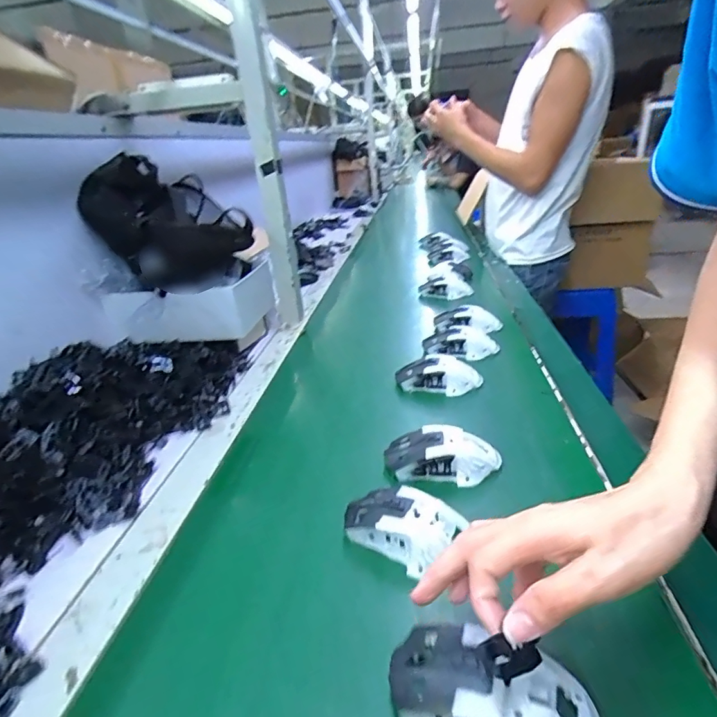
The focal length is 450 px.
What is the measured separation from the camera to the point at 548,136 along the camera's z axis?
1010 mm

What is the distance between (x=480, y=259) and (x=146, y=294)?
95.6 cm

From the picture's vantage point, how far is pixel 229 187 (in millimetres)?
1231

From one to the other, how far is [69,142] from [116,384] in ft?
1.35

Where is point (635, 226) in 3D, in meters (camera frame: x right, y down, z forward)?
(0.879, -0.419, 1.415)

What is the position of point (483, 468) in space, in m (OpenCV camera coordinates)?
(0.123, 0.108, 0.440)

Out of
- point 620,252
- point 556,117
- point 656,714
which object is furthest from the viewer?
point 620,252

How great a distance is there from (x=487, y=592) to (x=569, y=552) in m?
0.05

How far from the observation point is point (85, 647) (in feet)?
1.05

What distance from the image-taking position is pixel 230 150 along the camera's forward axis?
1.25 meters

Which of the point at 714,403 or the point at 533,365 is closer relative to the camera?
the point at 714,403

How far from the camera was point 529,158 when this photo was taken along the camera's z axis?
103.7cm

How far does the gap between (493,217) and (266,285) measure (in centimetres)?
70.8

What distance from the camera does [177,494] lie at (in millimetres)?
469

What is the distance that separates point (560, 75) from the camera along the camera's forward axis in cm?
94.2

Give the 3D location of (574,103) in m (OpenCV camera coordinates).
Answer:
(0.470, -0.555, 0.969)

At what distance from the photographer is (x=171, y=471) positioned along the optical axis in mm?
501

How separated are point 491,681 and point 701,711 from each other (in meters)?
0.14

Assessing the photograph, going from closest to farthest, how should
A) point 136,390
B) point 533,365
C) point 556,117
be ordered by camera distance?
1. point 136,390
2. point 533,365
3. point 556,117

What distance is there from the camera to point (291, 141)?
1963mm

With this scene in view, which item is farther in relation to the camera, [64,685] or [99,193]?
[99,193]

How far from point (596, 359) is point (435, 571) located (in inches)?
66.54

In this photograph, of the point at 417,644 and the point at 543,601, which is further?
the point at 417,644
